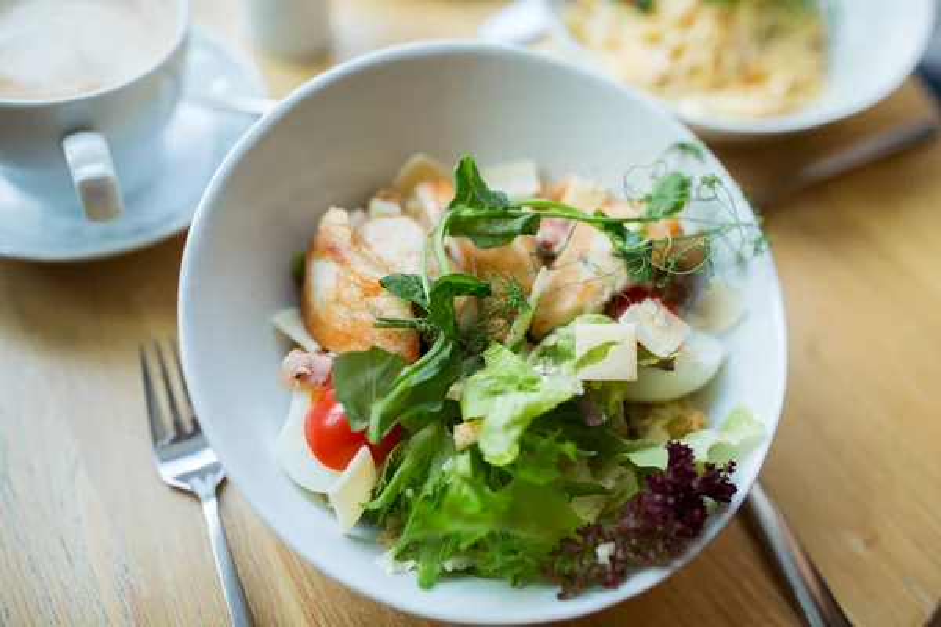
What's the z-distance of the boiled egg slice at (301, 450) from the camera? 409 millimetres.
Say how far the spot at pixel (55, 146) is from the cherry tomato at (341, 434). 148 millimetres.
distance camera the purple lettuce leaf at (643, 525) 375 millimetres.
